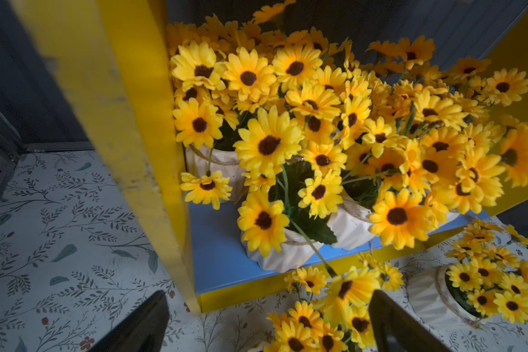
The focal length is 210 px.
Which half of the picture would contain the twine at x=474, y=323, right or left, after a flip that keeps the top and bottom edges where they are?
a. right
b. left
Answer: b
If this image were spun half a turn, would the gripper appear right of the twine?
a. yes
b. no
Answer: a
Would tapping the sunflower pot at x=436, y=306 from the right move it closer to the middle of the image?
a. no
b. yes
Answer: b
